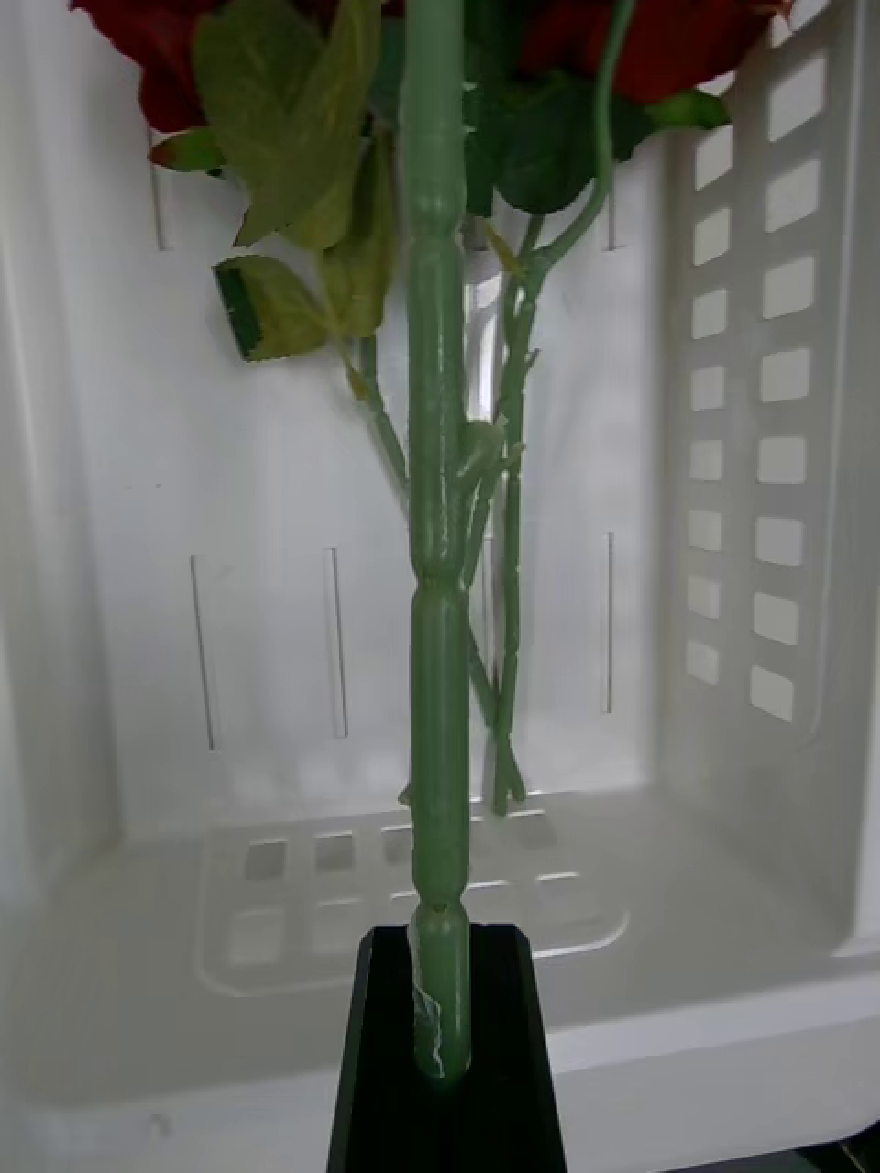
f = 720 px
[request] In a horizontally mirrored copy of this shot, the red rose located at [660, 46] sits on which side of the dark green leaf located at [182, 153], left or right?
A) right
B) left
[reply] B
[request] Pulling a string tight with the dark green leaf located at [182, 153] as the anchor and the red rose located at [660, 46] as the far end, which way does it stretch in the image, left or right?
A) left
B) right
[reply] B
